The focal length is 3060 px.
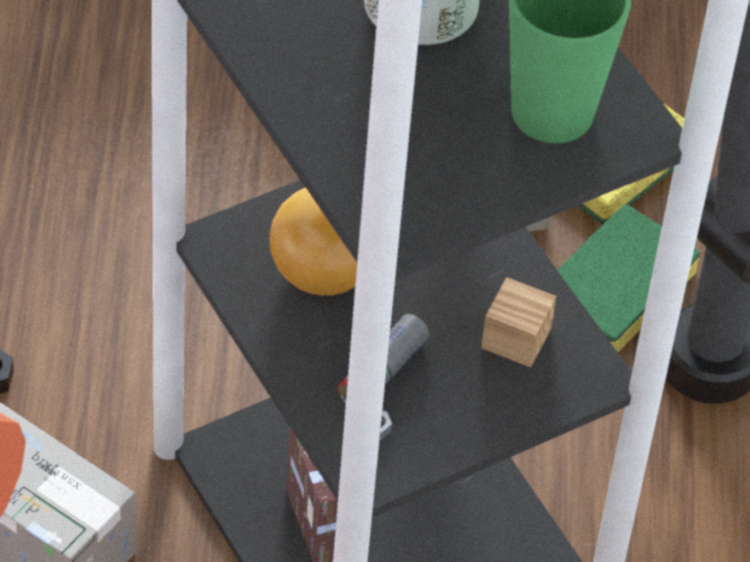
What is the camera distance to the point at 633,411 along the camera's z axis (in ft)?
6.37

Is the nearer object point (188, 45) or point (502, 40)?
point (502, 40)

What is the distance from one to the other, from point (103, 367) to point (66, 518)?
0.20 metres

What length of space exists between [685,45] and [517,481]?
460mm

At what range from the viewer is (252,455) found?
2180mm

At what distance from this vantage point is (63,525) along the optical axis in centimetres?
205.6

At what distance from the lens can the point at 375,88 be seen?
5.072 feet

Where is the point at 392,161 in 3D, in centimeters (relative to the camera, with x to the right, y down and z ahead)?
(0.9, -6.2, 158.4)

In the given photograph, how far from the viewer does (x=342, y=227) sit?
169.9cm

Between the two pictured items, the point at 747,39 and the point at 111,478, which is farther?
the point at 111,478

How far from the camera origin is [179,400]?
213.4cm

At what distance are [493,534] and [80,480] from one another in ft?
0.97

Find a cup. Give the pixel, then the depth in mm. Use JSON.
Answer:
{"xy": [562, 63], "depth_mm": 1679}

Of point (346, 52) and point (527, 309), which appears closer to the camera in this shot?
point (346, 52)

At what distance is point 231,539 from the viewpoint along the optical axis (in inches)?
84.08

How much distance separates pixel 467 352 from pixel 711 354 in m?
0.33

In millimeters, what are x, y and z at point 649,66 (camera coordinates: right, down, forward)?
(219, -171, 2442)

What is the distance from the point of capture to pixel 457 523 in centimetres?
215.4
